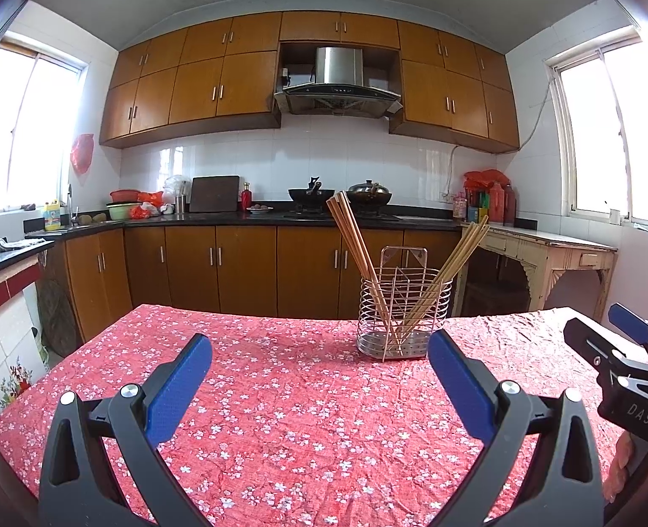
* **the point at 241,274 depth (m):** 1.52
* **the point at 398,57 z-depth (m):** 1.45
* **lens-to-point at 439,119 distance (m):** 1.53
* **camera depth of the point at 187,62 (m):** 1.35
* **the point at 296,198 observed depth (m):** 1.66
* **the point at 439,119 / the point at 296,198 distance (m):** 1.19
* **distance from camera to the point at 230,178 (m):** 1.89
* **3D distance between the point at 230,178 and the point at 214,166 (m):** 0.21
